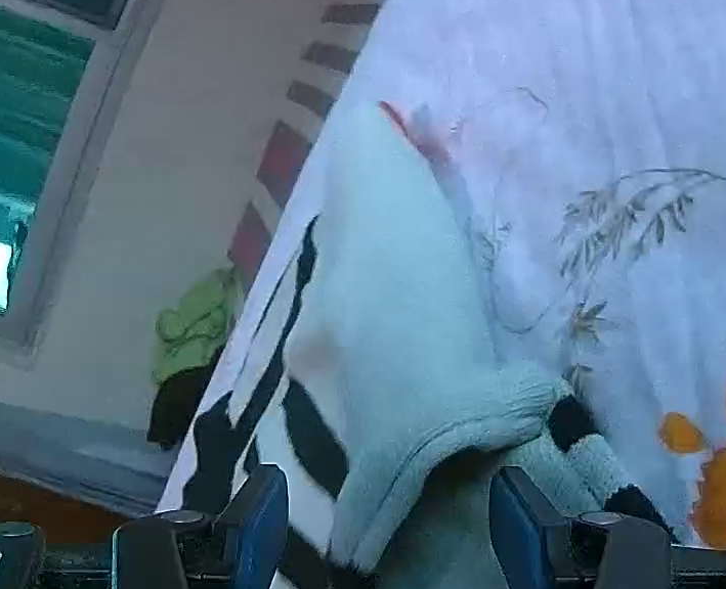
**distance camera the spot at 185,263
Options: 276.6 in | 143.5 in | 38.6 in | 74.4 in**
74.4 in

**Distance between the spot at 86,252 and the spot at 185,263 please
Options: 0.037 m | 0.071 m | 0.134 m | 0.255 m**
0.255 m

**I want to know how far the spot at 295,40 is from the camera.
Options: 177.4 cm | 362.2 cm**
177.4 cm

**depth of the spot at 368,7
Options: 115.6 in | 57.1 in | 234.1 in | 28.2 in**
57.1 in

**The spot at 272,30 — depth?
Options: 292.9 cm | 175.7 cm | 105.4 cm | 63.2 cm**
175.7 cm

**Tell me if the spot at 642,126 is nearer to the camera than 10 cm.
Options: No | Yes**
No

